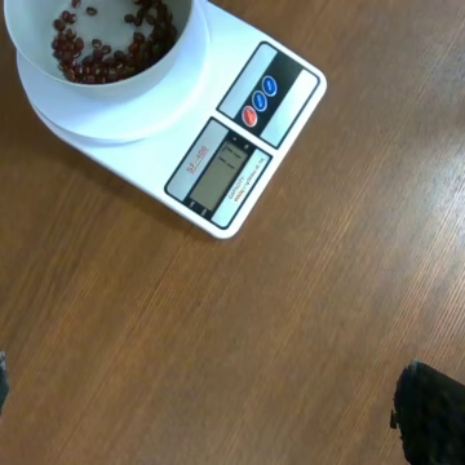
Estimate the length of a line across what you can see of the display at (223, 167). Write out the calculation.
Real size ~ 5.2 cm
Endpoints: (200, 204), (237, 147)
Apparent size = sqrt((237 - 200)**2 + (204 - 147)**2) = 68 px
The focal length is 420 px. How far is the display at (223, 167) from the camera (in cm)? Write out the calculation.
Depth = focal length * real size / apparent size = 420 * 5.2 / 68 = 32.1 cm
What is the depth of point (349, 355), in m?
0.311
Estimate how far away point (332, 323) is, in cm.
31.4
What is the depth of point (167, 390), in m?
0.310
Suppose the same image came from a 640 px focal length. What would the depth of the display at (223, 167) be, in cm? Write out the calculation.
Depth = focal length * real size / apparent size = 640 * 5.2 / 68 = 48.9 cm
